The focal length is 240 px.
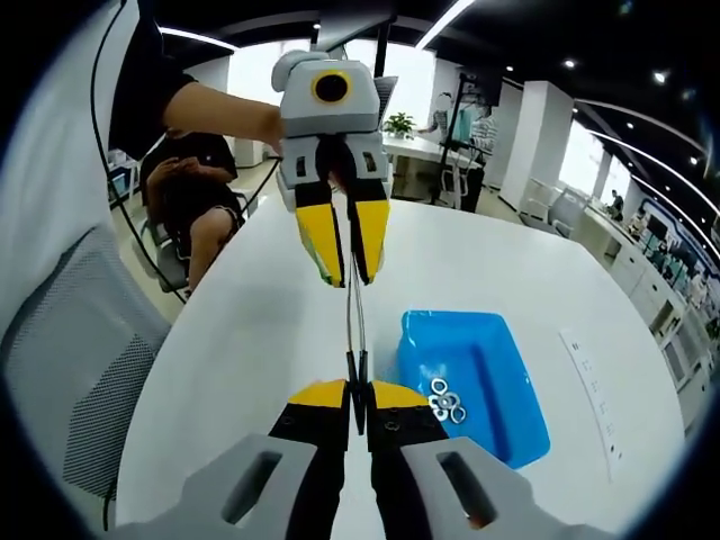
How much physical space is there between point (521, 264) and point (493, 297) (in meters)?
0.181

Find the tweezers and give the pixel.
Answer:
[354, 315]

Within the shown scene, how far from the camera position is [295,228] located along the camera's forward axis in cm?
43.1

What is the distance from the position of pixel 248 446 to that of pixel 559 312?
0.489 m

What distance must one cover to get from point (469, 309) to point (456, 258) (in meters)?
0.136

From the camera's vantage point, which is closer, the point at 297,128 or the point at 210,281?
the point at 297,128

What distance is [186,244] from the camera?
747 mm

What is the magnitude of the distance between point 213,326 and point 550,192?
3.933 meters

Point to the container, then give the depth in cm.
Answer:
[483,360], 23.8 cm

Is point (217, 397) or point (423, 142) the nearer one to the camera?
point (217, 397)

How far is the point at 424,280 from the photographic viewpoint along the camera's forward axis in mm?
352

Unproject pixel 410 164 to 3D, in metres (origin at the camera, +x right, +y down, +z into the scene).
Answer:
(0.584, -1.323, 2.610)

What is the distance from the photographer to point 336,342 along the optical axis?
0.815ft

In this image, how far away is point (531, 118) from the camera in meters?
2.494

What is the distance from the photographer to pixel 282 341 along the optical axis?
0.787 feet

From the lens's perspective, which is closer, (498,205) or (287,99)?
(287,99)

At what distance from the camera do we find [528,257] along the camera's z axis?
476 millimetres

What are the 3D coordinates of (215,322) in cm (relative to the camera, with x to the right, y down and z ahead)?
(-17.4, 5.7, 24.1)

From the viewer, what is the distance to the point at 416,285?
0.343 m
